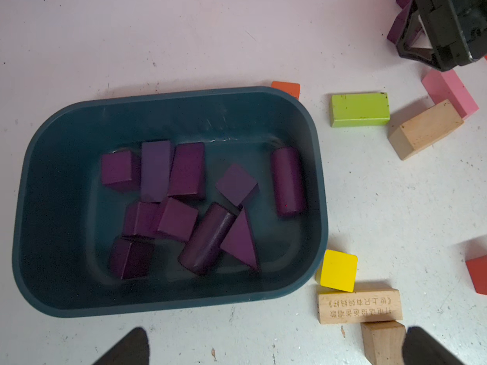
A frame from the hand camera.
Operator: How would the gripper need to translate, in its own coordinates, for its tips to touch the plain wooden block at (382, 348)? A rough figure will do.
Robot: 88 millimeters right; 115 millimeters down; 77 millimeters forward
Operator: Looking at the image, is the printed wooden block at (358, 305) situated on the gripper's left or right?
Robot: right
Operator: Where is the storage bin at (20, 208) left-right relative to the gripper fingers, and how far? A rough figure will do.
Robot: 201 millimeters left
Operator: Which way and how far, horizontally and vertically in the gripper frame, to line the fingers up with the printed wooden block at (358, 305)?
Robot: 75 millimeters right; 103 millimeters down
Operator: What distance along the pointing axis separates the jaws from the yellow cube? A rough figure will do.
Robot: ~114 millimeters
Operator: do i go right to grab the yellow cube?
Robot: yes
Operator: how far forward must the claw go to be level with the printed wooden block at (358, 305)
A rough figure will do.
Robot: ~107 millimeters
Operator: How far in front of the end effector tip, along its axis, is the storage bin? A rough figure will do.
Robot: ~117 millimeters
